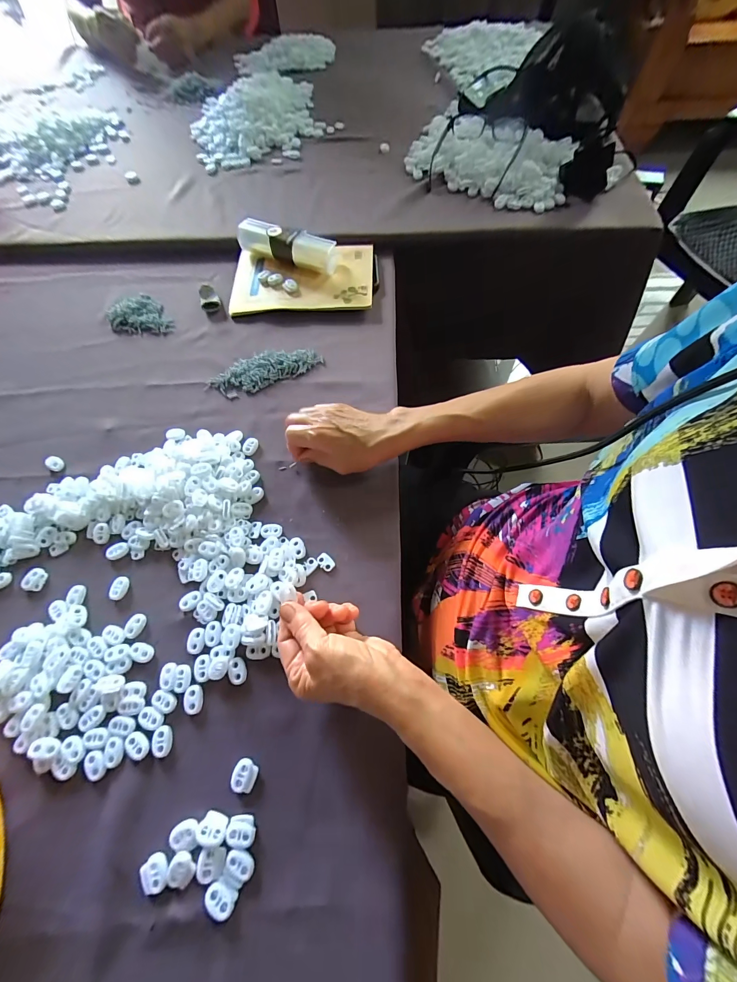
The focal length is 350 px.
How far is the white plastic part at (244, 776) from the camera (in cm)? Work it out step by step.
Edges: (244, 757), (244, 795)
True size ≈ 3.1 cm
Apparent size = 795 - 757 = 38 px
Depth = focal length * true size / apparent size = 350 * 3.1 / 38 = 28.6 cm
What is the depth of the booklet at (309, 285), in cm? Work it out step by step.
Edges: (232, 284), (373, 276)
True size ≈ 20.9 cm
Apparent size = sqrt((373 - 232)^2 + (284 - 276)^2) = 141 px
Depth = focal length * true size / apparent size = 350 * 20.9 / 141 = 51.9 cm
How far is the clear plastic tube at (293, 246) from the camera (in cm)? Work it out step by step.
Edges: (237, 233), (337, 259)
True size ≈ 15.3 cm
Apparent size = sqrt((337 - 237)^2 + (259 - 233)^2) = 103 px
Depth = focal length * true size / apparent size = 350 * 15.3 / 103 = 52.0 cm
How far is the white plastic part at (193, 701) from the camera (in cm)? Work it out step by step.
Edges: (193, 684), (193, 715)
True size ≈ 2.8 cm
Apparent size = 715 - 684 = 31 px
Depth = focal length * true size / apparent size = 350 * 2.8 / 31 = 31.6 cm
